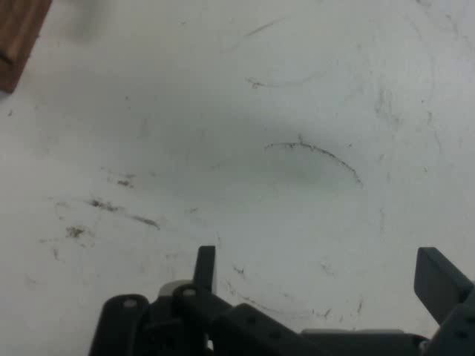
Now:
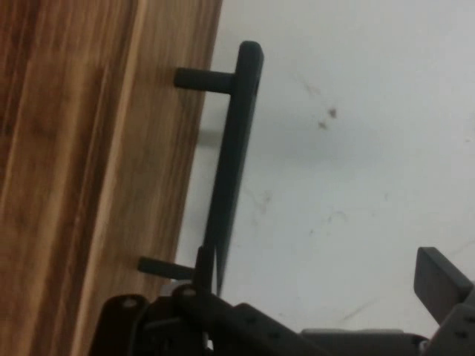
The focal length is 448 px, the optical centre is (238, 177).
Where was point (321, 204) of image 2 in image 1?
out of view
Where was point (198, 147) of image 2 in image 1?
out of view
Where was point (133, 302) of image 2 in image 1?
on the gripper
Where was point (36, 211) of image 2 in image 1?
out of view
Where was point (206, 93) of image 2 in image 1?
out of view
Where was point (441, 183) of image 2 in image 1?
out of view
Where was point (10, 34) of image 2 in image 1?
out of view
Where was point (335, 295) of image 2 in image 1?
[235, 14]
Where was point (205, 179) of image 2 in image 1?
out of view
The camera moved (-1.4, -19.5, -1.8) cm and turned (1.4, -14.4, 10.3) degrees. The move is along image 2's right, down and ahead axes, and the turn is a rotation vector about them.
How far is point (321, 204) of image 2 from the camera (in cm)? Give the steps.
In image 1: out of view, so can't triangulate
Depth ~ 33.3 cm
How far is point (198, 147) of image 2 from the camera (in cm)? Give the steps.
In image 1: out of view, so can't triangulate
Depth ~ 36.0 cm
